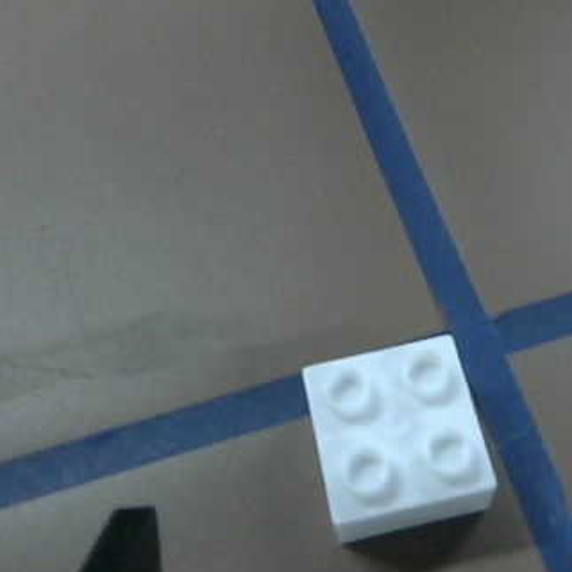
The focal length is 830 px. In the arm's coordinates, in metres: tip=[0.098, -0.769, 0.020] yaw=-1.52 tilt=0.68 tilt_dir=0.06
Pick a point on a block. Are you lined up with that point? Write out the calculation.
Block: at (403, 456)
Spot straight below the gripper: (406, 526)
Offset right in the image ≈ 0.000 m
Offset up in the image ≈ 0.011 m
Image right, in the arm's axes = (cos(yaw), sin(yaw)) = (cos(-1.52), sin(-1.52)) = (0.051, -0.999)
Image up, in the arm's axes = (-sin(yaw), cos(yaw)) = (0.999, 0.051)
Move = offset right × image right + offset up × image up = 0.000 × (0.051, -0.999) + 0.011 × (0.999, 0.051) = (0.011, 0.001) m
Goal = tip + move = (0.098, -0.769) + (0.011, 0.001) = (0.109, -0.768) m
Length of the move = √(0.011² + 0.001²) = 0.011 m
Lined up (within 0.02 m)? 0.011 < 0.02, so yes
